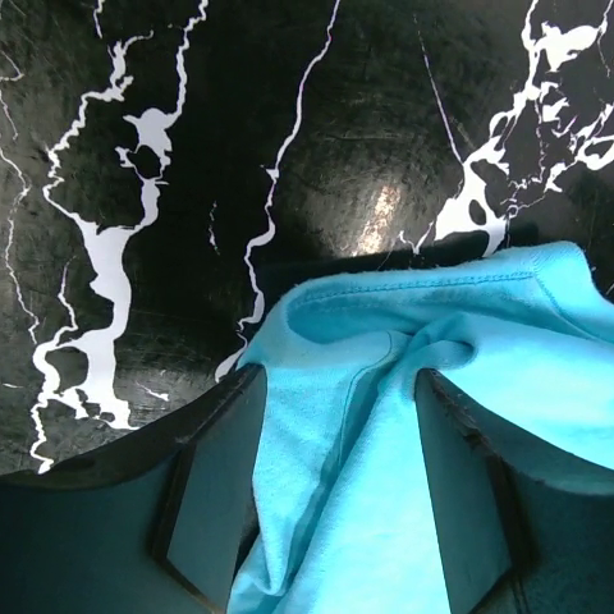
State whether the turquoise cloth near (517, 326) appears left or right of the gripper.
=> right
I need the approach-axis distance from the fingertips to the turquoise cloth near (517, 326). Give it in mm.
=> 16
